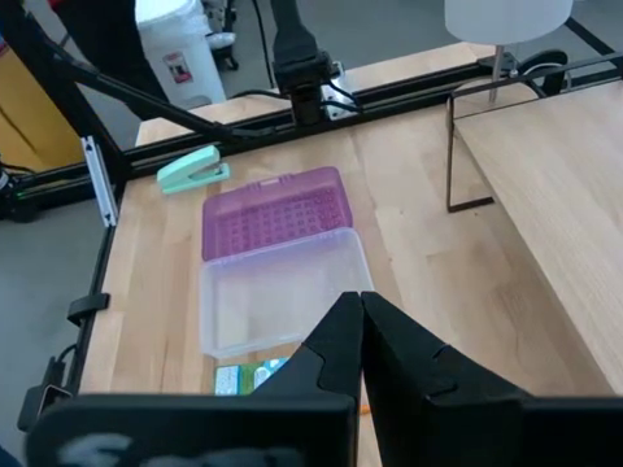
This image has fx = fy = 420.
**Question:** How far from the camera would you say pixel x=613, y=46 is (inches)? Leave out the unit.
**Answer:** 82.2

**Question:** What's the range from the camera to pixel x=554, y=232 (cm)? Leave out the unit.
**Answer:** 36.2

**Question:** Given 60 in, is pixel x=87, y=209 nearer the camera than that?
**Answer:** Yep.

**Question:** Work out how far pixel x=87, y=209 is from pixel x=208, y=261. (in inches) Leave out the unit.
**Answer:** 13.5

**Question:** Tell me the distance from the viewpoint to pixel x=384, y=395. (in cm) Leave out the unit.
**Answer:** 8.1

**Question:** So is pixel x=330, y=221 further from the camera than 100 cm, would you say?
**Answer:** Nope.

